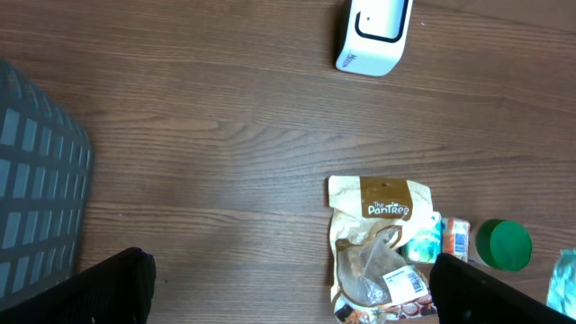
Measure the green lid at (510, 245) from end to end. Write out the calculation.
Actual size: about 7.2 cm
Endpoints: (476, 242), (531, 248)
Size in the image = sqrt((531 - 476)^2 + (248 - 242)^2) = 55 px
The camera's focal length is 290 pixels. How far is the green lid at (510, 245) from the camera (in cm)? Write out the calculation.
Depth = focal length * actual size / size in the image = 290 * 7.2 / 55 = 38.0 cm
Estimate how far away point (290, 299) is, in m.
0.40
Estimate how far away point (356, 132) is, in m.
0.46
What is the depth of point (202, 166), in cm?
40.8
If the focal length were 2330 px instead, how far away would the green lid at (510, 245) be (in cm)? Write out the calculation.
Depth = focal length * actual size / size in the image = 2330 * 7.2 / 55 = 305.0 cm
